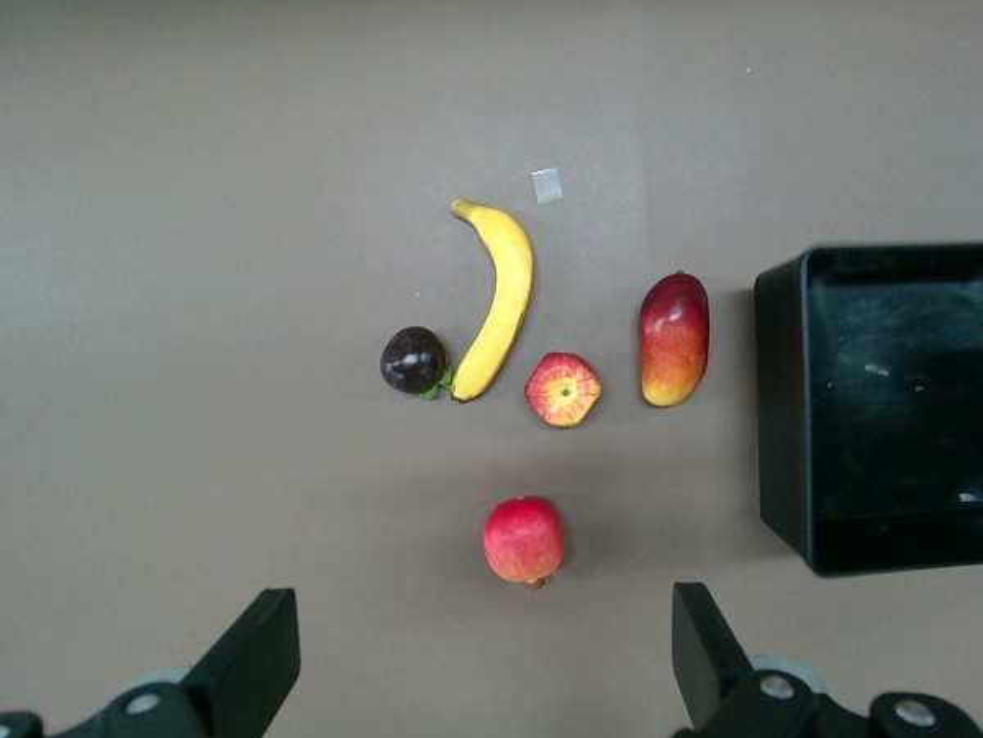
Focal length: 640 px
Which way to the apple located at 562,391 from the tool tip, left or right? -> Right.
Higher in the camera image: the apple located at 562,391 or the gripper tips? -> In the camera image, the apple located at 562,391 appears higher than the gripper tips.
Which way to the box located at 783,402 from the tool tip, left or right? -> Right.
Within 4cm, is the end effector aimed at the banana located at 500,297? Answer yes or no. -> No.
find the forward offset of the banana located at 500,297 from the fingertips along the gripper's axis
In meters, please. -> That'd be 0.428m.
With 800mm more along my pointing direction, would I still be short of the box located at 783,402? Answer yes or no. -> No.
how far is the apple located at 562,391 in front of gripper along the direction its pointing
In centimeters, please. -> The apple located at 562,391 is 40.0cm ahead.
